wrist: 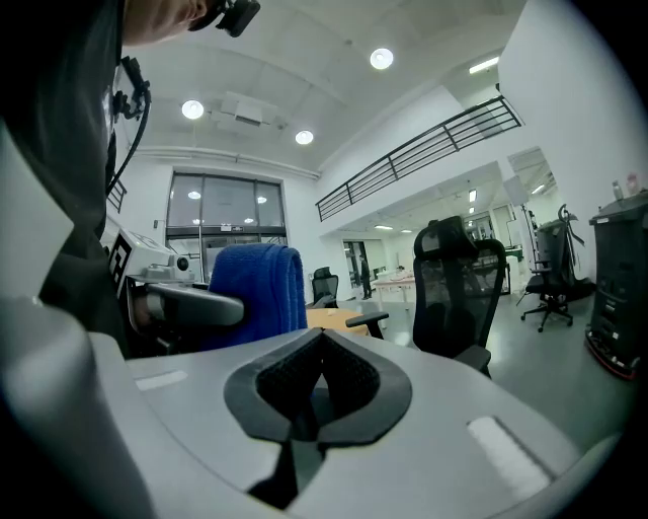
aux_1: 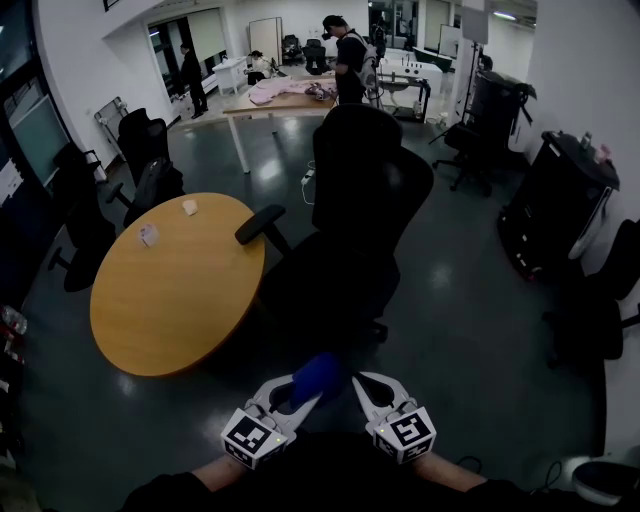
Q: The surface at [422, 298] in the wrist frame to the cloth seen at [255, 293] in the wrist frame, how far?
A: Looks like 0.86 m.
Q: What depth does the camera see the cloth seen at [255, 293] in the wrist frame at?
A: 0.12 m, roughly.
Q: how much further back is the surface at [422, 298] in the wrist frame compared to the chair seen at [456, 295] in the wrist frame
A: The surface at [422, 298] in the wrist frame sits 0.20 m further back.
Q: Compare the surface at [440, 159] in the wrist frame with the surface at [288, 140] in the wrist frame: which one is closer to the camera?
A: The surface at [440, 159] in the wrist frame is closer.
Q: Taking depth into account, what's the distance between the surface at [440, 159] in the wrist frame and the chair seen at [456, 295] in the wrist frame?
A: 3.35 m or so.
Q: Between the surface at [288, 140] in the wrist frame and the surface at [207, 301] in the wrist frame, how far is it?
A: Roughly 5.44 m in a straight line.
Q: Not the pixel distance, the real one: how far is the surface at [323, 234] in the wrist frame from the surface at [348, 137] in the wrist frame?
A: approx 3.37 m
